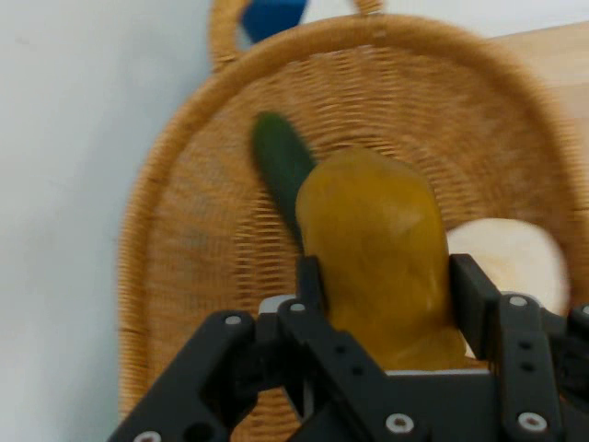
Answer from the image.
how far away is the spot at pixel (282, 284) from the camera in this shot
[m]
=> Its depth is about 0.363 metres.
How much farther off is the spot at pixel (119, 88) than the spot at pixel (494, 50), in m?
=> Around 0.156 metres deeper.
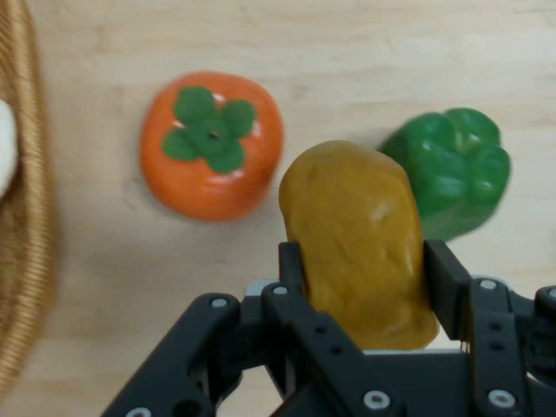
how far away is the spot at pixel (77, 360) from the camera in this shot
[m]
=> Its depth is about 0.315 metres.
